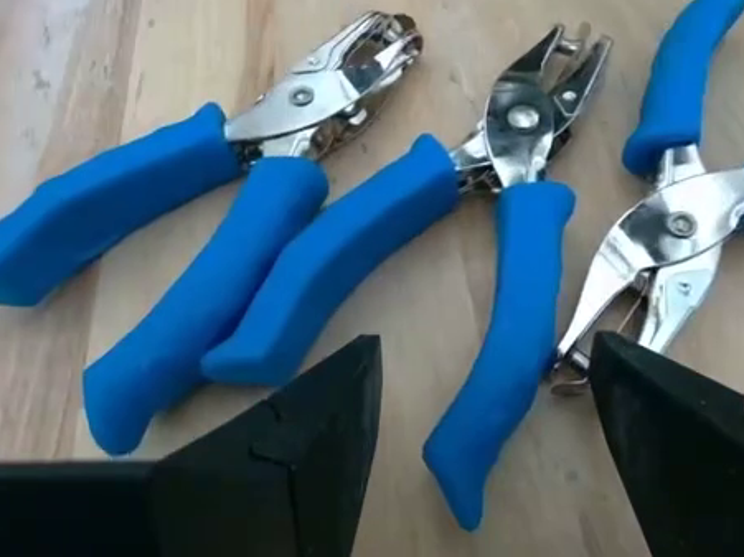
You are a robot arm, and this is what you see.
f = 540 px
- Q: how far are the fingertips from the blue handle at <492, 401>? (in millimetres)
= 9
